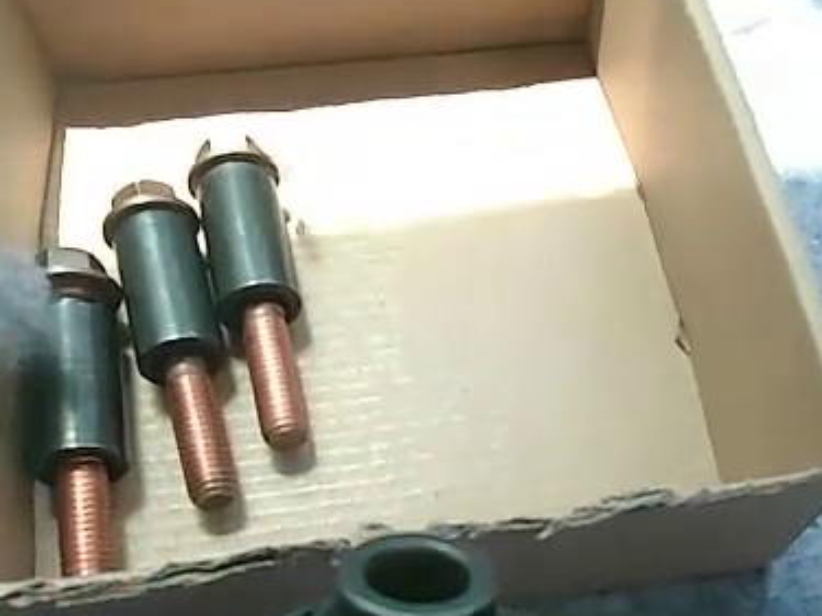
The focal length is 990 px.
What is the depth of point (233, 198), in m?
0.214
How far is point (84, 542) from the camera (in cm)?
18.3
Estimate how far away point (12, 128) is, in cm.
21.4
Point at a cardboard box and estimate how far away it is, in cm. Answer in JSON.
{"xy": [573, 356], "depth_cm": 22.1}
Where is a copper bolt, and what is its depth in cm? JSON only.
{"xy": [198, 417], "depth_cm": 19.6}
